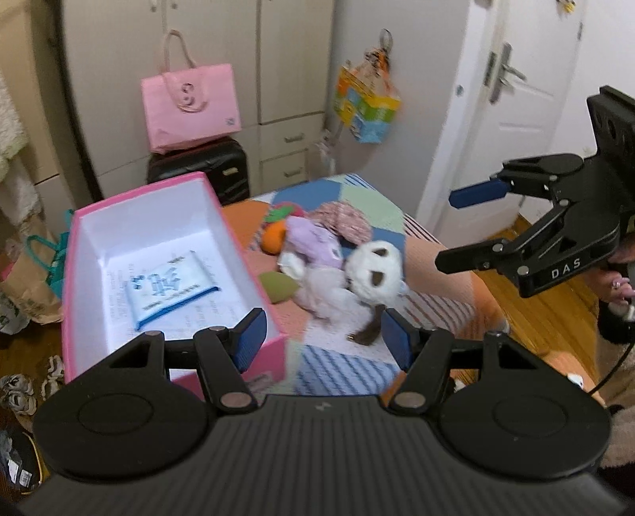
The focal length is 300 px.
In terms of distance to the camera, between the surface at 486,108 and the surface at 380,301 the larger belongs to the surface at 486,108.
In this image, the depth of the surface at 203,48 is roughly 81 centimetres.
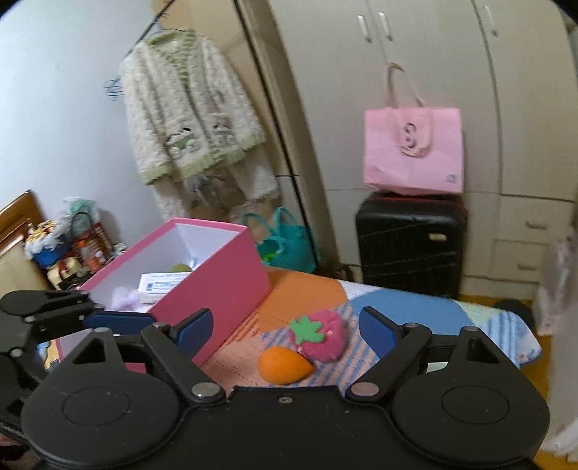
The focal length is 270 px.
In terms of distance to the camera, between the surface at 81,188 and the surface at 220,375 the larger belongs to the surface at 81,188.
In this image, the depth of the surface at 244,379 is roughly 28 centimetres.
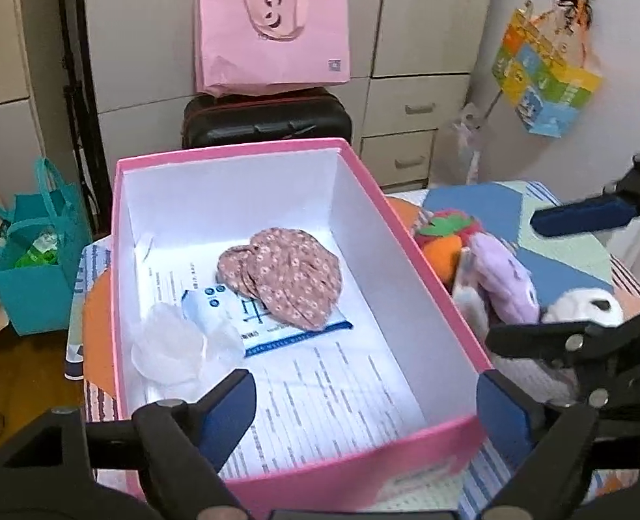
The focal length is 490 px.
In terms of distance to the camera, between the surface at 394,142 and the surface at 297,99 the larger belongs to the surface at 394,142.
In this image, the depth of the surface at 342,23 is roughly 96 centimetres.
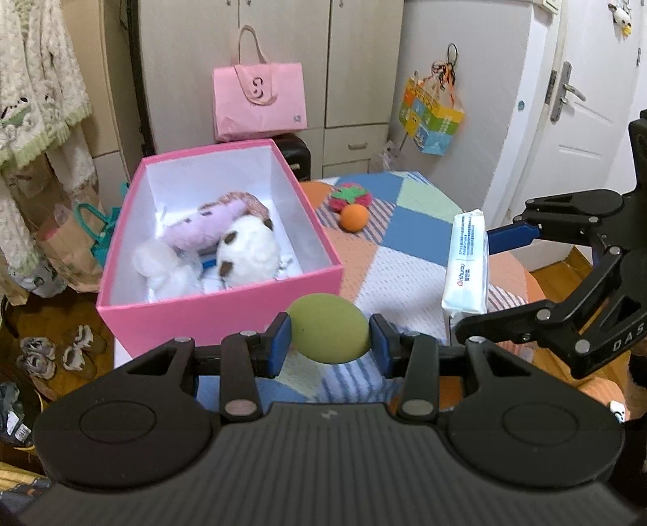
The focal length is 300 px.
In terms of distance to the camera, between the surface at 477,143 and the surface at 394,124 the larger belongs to the surface at 394,124.
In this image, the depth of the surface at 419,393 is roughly 7 centimetres.
